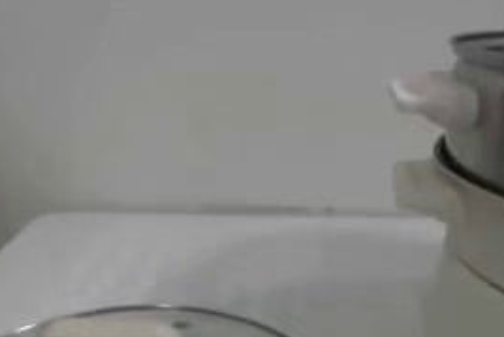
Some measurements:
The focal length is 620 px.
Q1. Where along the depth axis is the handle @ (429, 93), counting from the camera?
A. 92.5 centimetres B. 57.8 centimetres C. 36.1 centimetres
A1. C. 36.1 centimetres

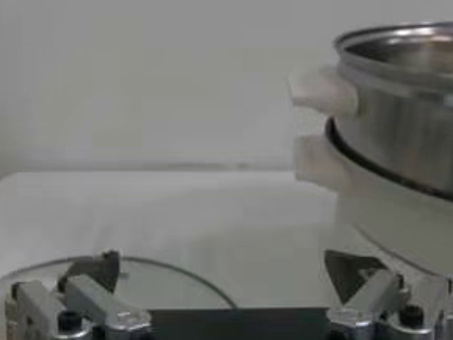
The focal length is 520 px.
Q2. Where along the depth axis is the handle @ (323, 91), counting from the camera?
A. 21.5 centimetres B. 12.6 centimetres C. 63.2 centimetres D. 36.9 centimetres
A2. D. 36.9 centimetres

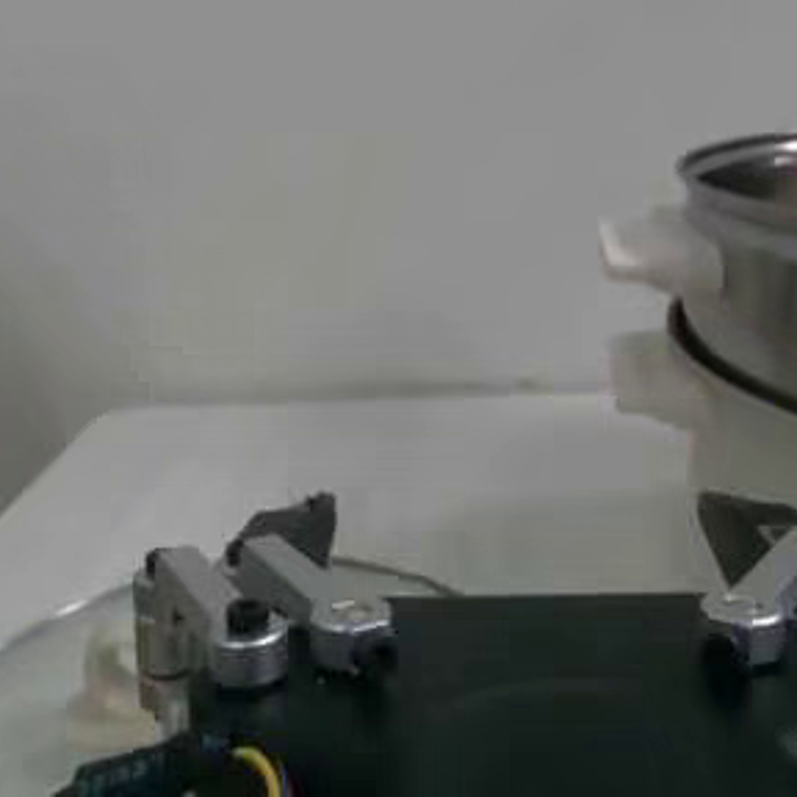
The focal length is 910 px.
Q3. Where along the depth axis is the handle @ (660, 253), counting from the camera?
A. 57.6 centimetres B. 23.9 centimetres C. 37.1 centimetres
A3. C. 37.1 centimetres

